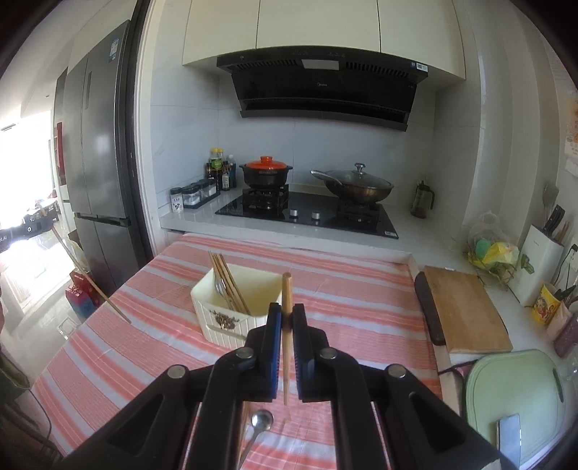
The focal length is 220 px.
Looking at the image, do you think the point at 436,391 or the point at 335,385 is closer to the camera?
the point at 335,385

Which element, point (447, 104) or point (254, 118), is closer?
point (447, 104)

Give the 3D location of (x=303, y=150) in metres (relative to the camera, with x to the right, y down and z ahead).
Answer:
(0.100, -0.558, 1.154)

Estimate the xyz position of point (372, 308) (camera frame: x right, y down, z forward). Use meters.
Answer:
(0.223, 0.151, 0.525)

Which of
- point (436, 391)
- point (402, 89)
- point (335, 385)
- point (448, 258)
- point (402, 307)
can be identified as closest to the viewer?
point (335, 385)

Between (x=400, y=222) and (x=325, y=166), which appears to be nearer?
(x=400, y=222)

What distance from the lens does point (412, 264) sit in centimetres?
65.1

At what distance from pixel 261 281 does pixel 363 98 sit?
95.3 cm

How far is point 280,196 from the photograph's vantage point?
1.011m

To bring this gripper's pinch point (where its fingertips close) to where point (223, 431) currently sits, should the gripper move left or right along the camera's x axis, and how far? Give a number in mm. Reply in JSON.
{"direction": "left", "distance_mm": 16}

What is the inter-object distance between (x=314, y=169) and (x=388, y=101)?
56.5cm

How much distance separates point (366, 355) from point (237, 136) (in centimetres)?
127.9

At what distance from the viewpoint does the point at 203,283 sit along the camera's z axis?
1.363 feet

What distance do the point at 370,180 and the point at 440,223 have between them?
1.317ft

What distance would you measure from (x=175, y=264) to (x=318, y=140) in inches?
37.55

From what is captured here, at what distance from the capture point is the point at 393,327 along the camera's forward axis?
0.468 metres

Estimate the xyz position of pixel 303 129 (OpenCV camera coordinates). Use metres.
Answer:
(0.103, -0.666, 1.096)

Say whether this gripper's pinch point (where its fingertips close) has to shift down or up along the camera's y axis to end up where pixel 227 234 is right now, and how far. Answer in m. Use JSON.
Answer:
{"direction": "up", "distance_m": 0.095}

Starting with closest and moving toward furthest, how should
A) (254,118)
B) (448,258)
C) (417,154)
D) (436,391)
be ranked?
(436,391)
(448,258)
(417,154)
(254,118)

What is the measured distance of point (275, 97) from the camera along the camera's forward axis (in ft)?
3.026

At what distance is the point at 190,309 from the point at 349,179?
0.729m

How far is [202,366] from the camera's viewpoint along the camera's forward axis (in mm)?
373

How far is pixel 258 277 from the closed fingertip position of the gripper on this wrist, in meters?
0.335

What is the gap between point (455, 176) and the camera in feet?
2.313

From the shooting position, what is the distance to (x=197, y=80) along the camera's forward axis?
84.2cm

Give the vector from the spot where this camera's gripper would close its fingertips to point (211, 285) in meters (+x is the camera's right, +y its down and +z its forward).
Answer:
(-0.154, 0.037, 0.308)

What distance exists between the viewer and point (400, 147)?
39.48 inches
